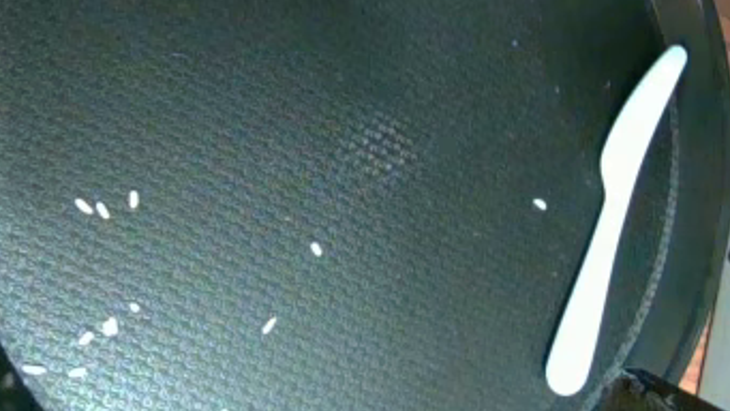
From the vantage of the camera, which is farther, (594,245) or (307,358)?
(594,245)

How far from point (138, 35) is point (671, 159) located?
267mm

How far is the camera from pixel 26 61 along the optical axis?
22.6 centimetres

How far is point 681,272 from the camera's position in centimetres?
36.8

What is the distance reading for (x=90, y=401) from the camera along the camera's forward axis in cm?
24.2

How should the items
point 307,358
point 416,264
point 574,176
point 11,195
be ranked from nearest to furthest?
point 11,195, point 307,358, point 416,264, point 574,176

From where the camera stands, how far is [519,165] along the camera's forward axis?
1.062 ft

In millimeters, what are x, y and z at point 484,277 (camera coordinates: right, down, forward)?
(51, 31, 318)

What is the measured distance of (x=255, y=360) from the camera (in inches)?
10.67

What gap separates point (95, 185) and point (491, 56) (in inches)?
7.03

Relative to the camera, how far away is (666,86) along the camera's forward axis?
351mm

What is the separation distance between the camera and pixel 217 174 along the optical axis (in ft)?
0.85

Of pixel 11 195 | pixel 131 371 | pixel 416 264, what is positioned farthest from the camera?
pixel 416 264

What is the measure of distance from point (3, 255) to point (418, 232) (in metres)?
0.16

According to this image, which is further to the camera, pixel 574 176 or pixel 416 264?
pixel 574 176

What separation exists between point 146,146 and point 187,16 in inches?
2.02

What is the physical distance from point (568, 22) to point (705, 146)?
10.0cm

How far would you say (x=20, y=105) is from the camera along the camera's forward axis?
0.741 ft

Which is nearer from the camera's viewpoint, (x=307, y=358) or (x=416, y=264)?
(x=307, y=358)

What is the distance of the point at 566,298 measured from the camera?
13.31 inches

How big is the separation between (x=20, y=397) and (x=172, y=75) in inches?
4.90

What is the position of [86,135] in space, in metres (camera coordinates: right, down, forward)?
(-0.099, -0.025, 0.237)

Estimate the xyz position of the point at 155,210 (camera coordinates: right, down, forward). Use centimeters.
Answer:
(-7.8, 0.2, 25.0)
